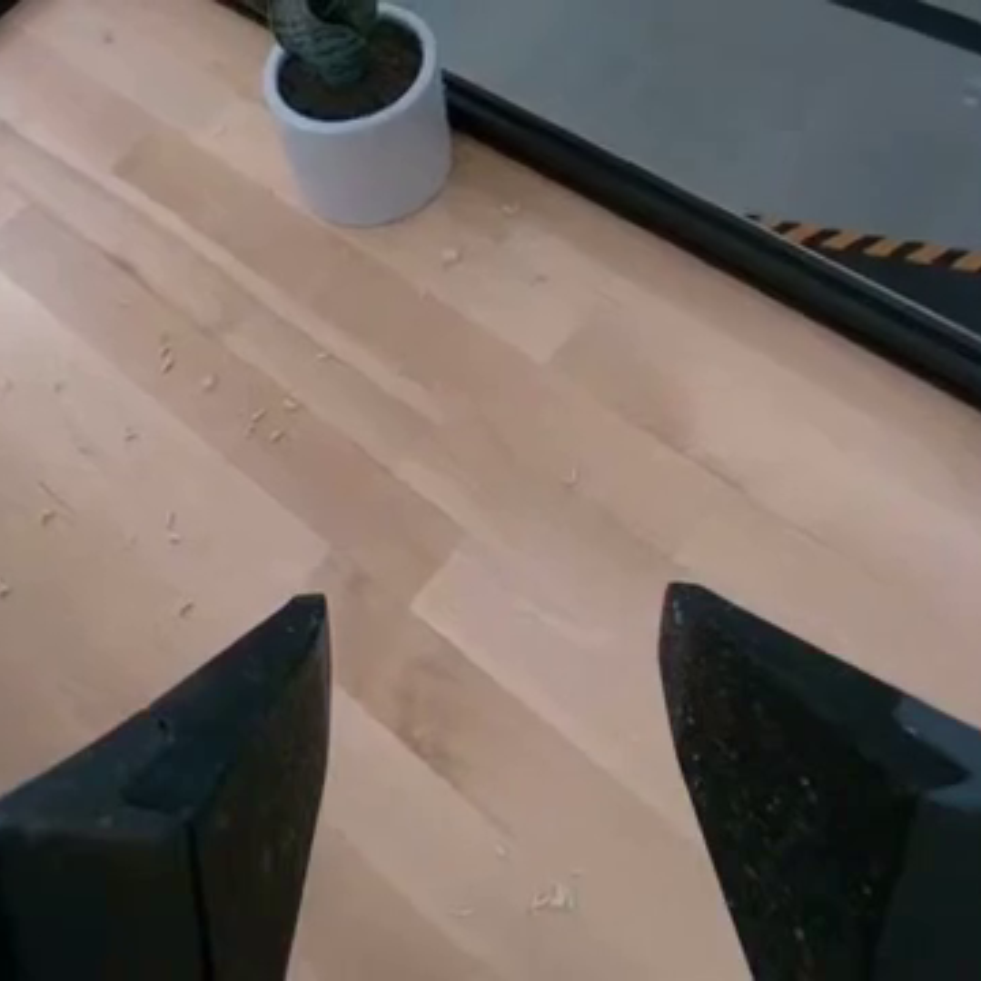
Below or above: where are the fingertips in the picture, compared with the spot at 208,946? above
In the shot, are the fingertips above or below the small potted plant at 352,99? below
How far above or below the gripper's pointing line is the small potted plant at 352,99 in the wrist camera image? 84 millimeters up
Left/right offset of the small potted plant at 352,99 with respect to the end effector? 40 millimeters to the left
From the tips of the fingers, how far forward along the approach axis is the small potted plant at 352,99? 411 millimeters
